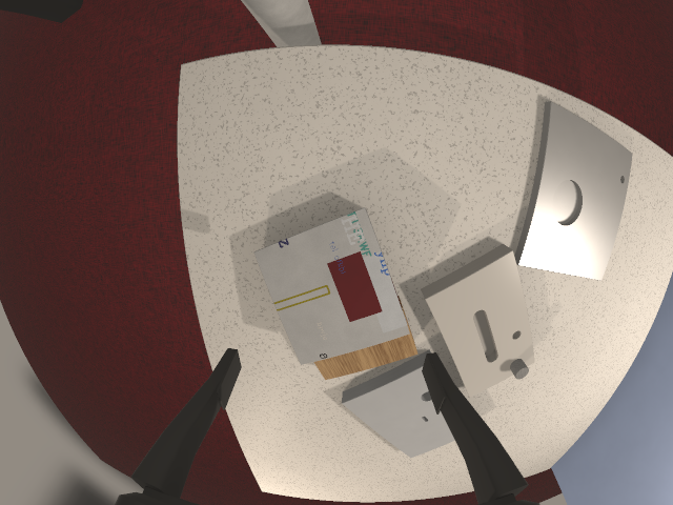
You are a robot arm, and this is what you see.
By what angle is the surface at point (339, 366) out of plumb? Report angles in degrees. 90
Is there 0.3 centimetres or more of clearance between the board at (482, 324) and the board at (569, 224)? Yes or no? Yes
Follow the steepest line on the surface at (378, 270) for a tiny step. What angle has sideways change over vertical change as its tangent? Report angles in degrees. 75
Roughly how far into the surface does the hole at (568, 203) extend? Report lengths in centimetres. 0.6
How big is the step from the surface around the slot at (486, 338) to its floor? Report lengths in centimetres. 1.2
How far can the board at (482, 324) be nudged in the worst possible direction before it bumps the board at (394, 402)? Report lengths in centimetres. 1.0
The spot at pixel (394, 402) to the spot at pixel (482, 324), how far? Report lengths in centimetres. 13.0
